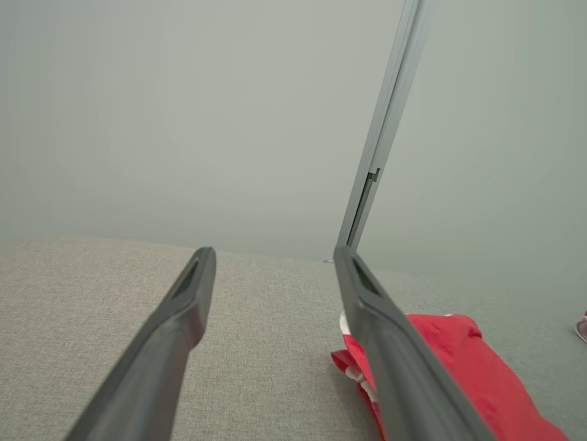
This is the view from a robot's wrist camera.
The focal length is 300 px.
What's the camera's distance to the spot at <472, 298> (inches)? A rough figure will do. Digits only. 19
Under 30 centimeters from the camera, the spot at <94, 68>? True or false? false
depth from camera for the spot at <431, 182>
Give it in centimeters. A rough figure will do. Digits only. 81
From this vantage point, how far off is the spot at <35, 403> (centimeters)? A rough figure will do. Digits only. 19
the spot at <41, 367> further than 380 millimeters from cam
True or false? false
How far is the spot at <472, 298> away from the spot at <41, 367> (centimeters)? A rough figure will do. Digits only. 57
